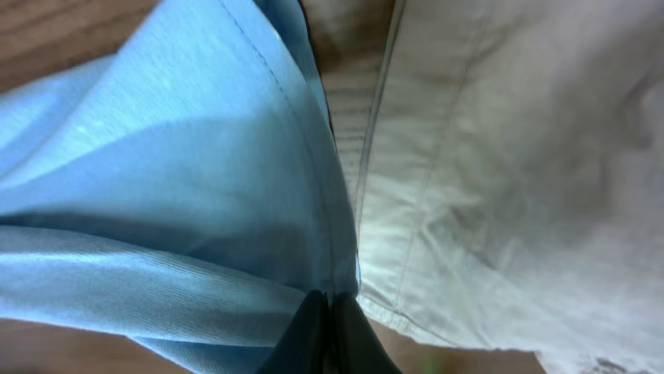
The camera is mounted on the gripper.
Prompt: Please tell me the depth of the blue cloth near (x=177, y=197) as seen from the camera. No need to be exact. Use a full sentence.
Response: The camera is separated from the blue cloth near (x=177, y=197) by 149 mm.

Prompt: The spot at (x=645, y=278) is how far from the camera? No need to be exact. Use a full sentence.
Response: Along the camera's viewing axis, the spot at (x=645, y=278) is 122 mm out.

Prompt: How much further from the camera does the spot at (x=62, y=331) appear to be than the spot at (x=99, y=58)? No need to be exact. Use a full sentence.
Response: The difference in camera distance, the spot at (x=62, y=331) minus the spot at (x=99, y=58), is 201 mm.

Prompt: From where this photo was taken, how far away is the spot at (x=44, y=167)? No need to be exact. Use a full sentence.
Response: Seen from the camera, the spot at (x=44, y=167) lies at a depth of 164 mm.

